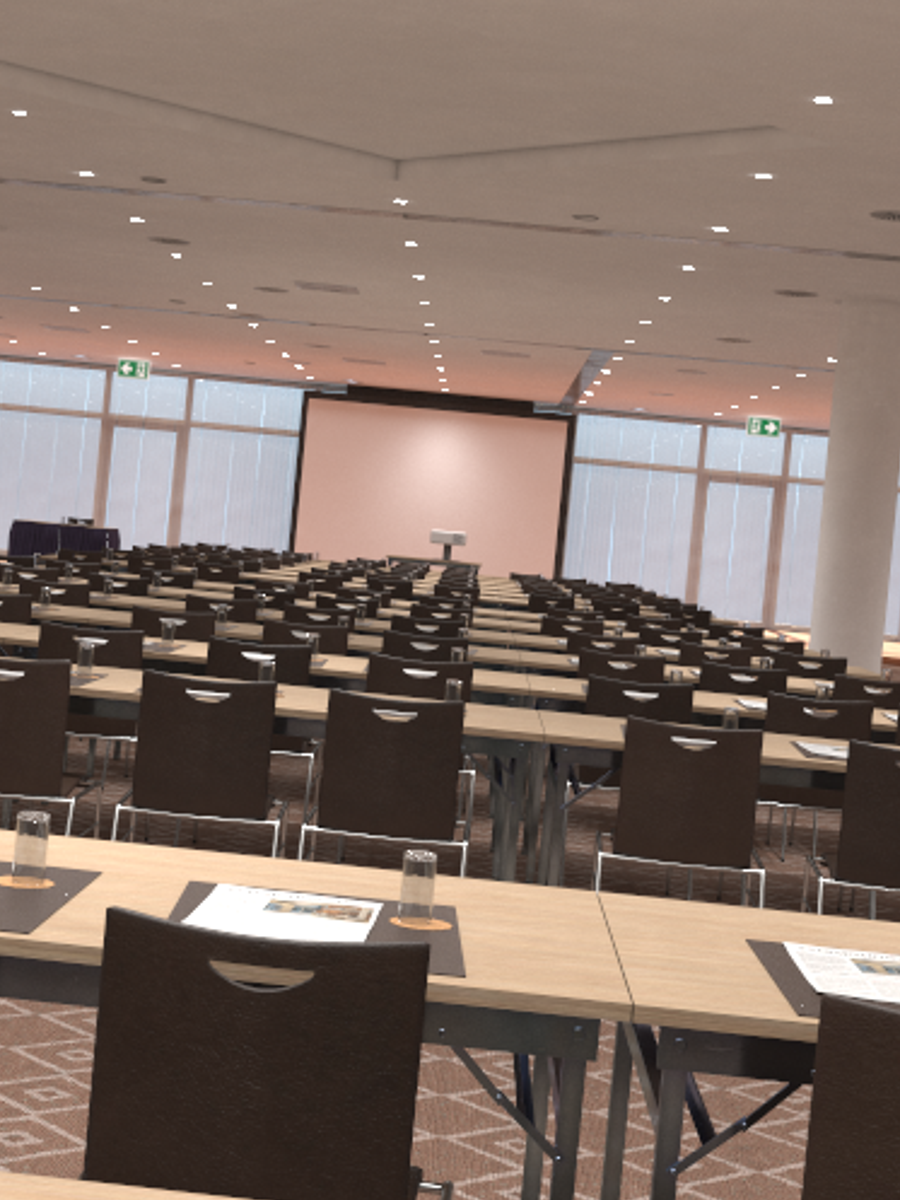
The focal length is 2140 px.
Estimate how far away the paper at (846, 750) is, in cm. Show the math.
Opposite edges: (790, 740), (896, 747)
Real size: about 36.9 cm
Size in the image = sqrt((896 - 790)^2 + (747 - 740)^2) = 106 px
Distance from the camera = focal length * real size / size in the image = 2140 * 36.9 / 106 = 745.0 cm
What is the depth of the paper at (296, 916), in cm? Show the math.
Opposite edges: (191, 910), (372, 929)
Real size: about 29.3 cm
Size in the image = sqrt((372 - 191)^2 + (929 - 910)^2) = 182 px
Distance from the camera = focal length * real size / size in the image = 2140 * 29.3 / 182 = 344.5 cm
